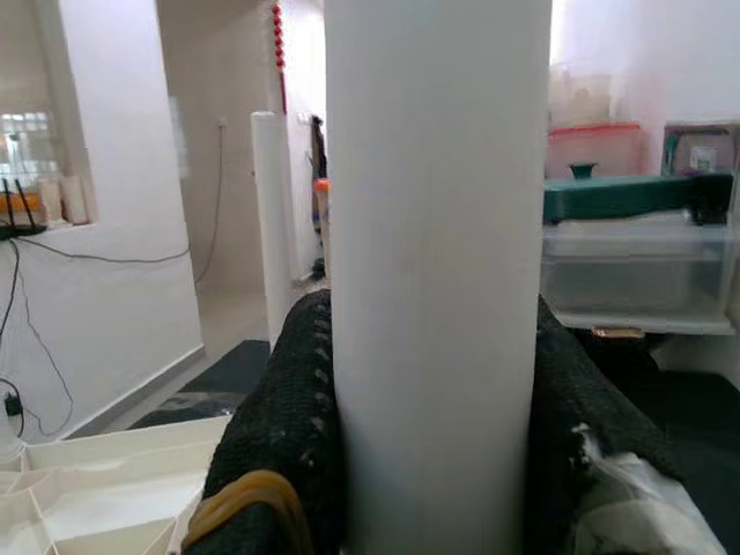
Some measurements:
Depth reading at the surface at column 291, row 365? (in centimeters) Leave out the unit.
6.4

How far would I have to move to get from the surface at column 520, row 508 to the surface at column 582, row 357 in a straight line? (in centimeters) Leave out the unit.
2.3

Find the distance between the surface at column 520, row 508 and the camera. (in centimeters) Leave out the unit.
6.5

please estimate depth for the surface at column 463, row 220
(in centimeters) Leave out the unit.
5.6

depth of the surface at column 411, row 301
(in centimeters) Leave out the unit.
5.7

